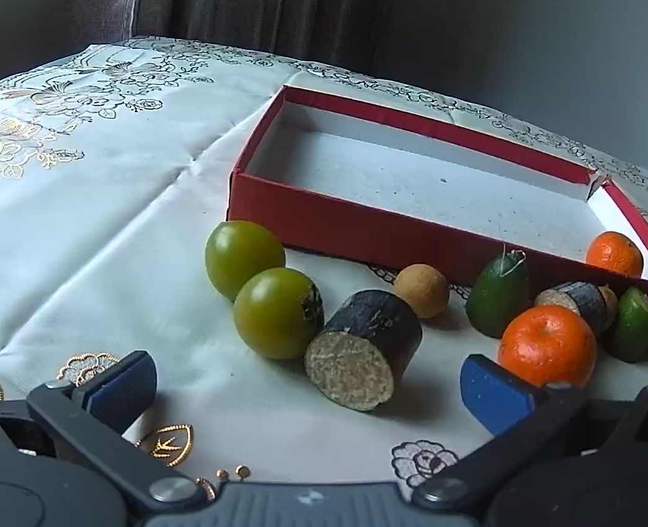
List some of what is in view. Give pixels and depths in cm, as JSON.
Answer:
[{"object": "green fruit", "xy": [497, 293], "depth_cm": 20.9}, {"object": "dark cut cylinder", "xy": [363, 349], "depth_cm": 15.0}, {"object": "red box", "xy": [385, 238], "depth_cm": 22.7}, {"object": "small brown fruit", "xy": [420, 291], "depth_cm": 20.5}, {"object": "floral tablecloth", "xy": [13, 225], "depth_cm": 20.0}]

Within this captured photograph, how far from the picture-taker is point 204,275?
208 mm

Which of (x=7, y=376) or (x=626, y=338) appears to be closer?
(x=7, y=376)

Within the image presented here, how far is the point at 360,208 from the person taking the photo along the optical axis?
0.217 metres

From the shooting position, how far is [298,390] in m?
0.164

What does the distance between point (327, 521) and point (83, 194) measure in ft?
0.791

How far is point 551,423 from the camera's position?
0.079 m

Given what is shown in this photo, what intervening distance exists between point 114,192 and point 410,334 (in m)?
0.186

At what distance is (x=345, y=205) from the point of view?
21.7cm

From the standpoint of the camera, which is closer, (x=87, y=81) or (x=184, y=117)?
(x=184, y=117)

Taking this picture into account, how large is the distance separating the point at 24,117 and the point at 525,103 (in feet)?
3.862

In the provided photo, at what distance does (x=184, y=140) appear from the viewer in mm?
321

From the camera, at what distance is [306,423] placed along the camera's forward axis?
0.151m

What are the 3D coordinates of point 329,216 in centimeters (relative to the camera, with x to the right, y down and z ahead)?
(0.3, -2.3, 22.2)

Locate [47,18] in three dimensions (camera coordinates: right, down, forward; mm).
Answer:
(-495, -437, 633)

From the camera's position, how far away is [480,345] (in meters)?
0.210

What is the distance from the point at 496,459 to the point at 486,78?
128.1cm

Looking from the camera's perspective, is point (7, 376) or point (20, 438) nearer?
point (20, 438)
